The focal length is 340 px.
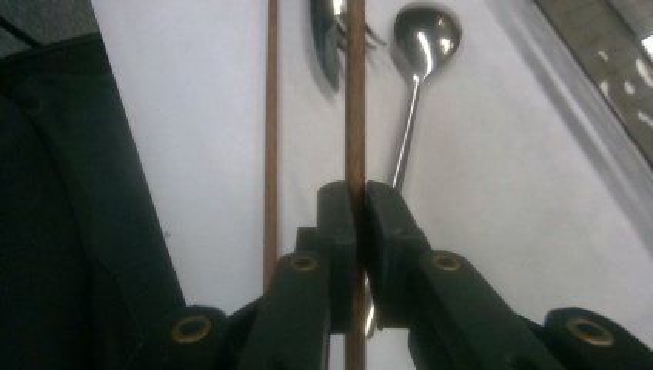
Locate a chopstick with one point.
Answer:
[354,93]

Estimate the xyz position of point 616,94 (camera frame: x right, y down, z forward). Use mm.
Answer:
(146, -46, 166)

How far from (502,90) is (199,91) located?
0.540 ft

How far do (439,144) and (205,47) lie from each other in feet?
0.458

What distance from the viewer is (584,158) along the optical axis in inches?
6.74

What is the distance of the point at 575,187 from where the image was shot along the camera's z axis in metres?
0.168

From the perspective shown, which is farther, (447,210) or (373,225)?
(447,210)

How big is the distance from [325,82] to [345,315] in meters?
0.138

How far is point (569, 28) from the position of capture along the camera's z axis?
6.90 inches

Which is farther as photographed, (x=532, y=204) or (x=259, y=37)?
(x=259, y=37)

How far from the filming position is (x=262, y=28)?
18.9 cm

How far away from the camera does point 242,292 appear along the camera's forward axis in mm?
161

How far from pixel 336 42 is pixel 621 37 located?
13.4 cm

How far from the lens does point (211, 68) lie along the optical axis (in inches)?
7.27

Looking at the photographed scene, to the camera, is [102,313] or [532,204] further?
[102,313]

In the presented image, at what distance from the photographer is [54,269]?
0.607ft

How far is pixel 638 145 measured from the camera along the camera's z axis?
168 millimetres

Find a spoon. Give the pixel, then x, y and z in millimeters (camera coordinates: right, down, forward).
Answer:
[422,47], at (54, -77, 185)

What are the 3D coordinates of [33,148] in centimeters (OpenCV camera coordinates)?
(-18.3, -2.3, 20.8)
